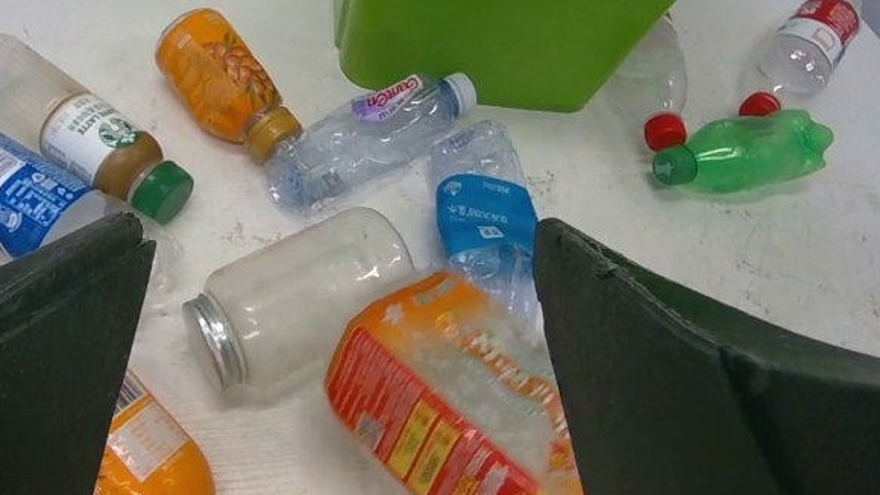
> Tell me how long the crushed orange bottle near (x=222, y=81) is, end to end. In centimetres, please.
11.8
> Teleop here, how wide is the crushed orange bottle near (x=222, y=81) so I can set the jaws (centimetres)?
5.9
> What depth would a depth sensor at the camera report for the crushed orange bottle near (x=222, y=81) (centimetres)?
45.4
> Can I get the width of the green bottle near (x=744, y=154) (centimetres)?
6.0
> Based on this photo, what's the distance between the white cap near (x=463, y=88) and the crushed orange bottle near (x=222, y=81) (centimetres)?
18.4
